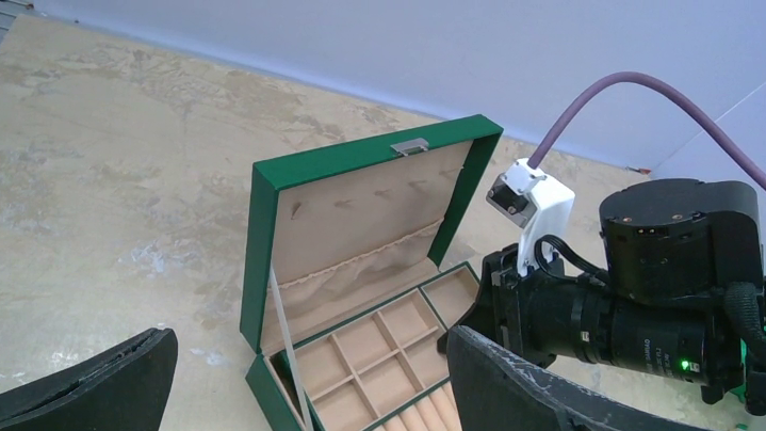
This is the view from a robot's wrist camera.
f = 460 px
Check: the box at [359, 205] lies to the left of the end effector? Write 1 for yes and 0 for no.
0

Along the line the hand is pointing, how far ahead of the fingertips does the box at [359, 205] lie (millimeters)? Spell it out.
One hundred ninety-seven millimetres

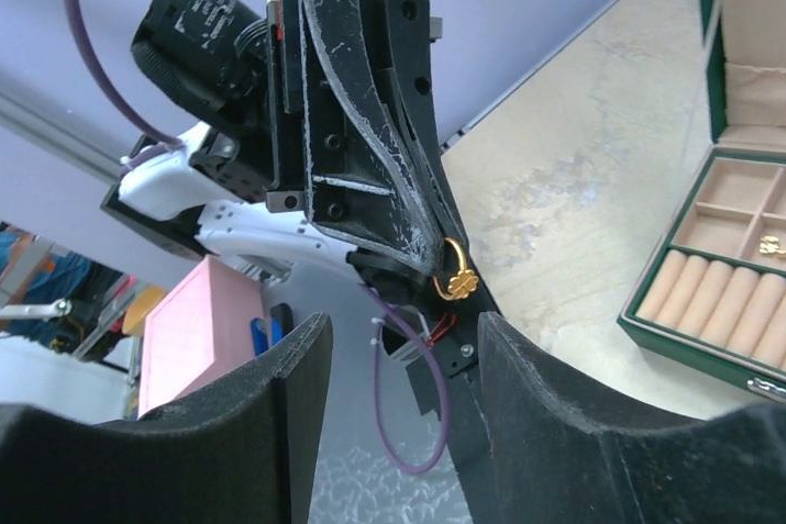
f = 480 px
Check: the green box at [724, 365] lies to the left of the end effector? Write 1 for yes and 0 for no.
0

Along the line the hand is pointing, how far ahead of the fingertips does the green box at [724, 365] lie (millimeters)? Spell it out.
Sixty-eight millimetres

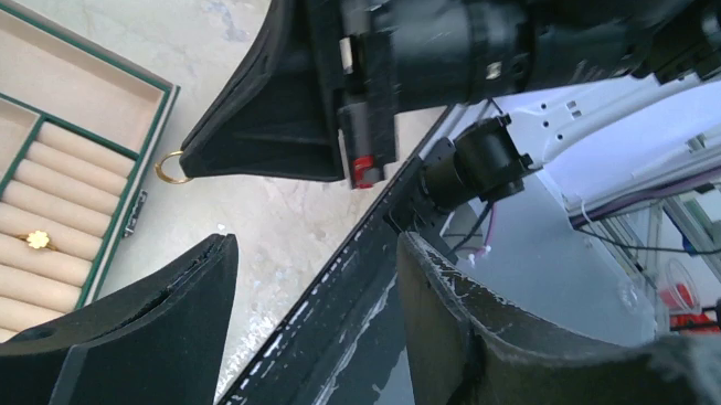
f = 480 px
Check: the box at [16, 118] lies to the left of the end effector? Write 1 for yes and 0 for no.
1

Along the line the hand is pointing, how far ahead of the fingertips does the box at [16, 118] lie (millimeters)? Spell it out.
One hundred forty-eight millimetres

